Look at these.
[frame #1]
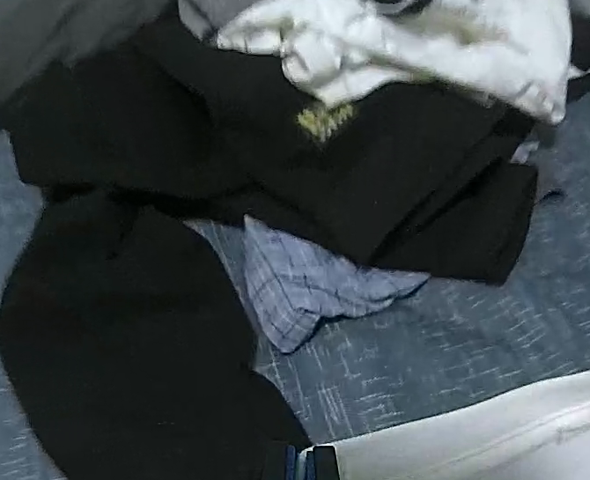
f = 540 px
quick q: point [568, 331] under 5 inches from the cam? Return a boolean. false
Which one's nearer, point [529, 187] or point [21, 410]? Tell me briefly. Point [21, 410], I think.
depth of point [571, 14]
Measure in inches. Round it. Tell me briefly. About 18 inches from the camera.
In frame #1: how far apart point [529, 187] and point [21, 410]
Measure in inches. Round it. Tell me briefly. Somewhere around 13 inches.
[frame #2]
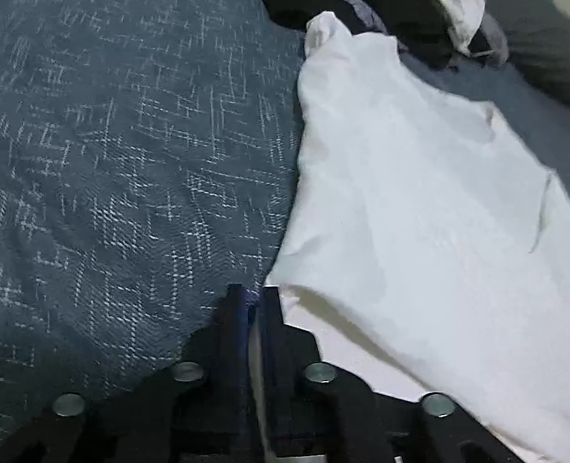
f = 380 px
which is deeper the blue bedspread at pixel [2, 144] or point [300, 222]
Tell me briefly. point [300, 222]
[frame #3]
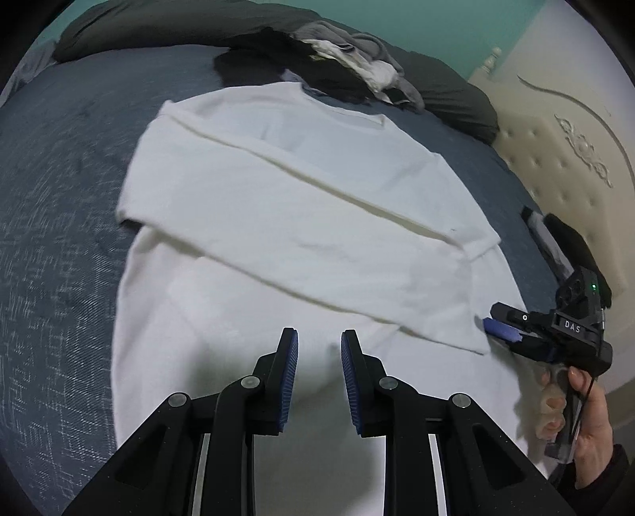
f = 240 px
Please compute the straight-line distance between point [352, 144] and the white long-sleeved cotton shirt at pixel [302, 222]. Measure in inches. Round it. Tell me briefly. Around 7 inches.
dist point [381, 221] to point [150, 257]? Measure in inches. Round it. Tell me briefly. approx 7 inches
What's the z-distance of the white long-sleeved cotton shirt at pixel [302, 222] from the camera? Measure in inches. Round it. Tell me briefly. Around 7 inches.
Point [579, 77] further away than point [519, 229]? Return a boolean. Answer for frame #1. true
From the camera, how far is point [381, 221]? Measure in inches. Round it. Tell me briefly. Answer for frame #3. Around 9 inches.
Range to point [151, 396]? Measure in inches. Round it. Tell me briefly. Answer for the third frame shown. About 4 inches from the camera.
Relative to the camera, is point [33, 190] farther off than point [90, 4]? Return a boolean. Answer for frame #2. false
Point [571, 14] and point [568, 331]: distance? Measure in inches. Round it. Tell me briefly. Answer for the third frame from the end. Around 14 inches.
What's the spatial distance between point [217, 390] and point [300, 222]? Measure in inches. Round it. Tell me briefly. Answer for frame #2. It comes to 4 inches.
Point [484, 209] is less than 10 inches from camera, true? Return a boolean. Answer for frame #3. false
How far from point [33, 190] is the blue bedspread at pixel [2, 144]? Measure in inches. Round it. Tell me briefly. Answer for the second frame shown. Around 1 inch, point to point.
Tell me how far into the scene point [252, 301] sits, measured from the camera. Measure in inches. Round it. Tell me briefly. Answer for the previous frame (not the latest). I'd say 5 inches.
